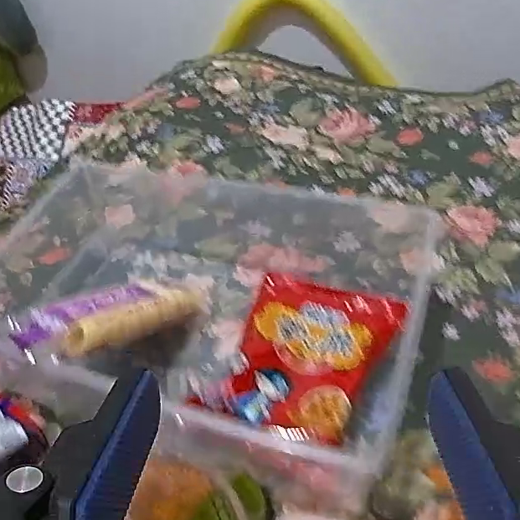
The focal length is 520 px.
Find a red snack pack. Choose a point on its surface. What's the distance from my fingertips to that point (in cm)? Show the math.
Where the fingertips would meet: pixel (294, 395), depth: about 12.9 cm
Red snack pack: pixel (312, 340), depth: about 28.1 cm
Ahead = object depth - fingertip depth = 28.1 - 12.9 = 15.2 cm
Right of the fingertips: about 1.1 cm
Down from the fingertips: about 1.2 cm
Distance = sqrt(ahead^2 + right^2 + down^2) = sqrt(15.2^2 + 1.1^2 + 1.2^2) = 15.3 cm
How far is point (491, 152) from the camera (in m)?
0.49
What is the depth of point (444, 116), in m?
0.55
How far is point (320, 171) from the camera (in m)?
0.49
